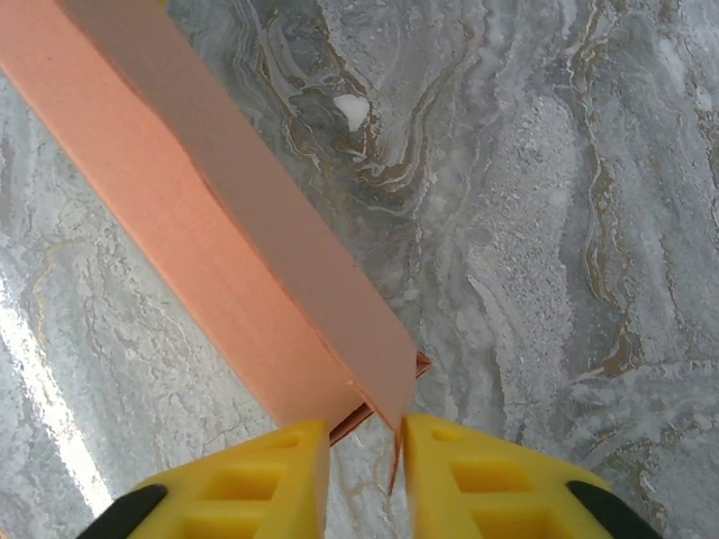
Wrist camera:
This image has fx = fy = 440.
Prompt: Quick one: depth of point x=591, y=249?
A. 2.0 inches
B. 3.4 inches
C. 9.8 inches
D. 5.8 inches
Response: C

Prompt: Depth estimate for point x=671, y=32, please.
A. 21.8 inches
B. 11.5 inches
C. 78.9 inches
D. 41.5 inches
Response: B

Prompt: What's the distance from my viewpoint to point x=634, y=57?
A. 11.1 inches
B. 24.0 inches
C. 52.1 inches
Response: A

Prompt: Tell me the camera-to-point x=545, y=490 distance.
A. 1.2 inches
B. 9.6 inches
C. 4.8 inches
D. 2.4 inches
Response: D

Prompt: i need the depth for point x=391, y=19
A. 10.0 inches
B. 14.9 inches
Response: A

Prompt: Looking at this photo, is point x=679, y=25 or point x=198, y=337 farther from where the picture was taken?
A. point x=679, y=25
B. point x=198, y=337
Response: A

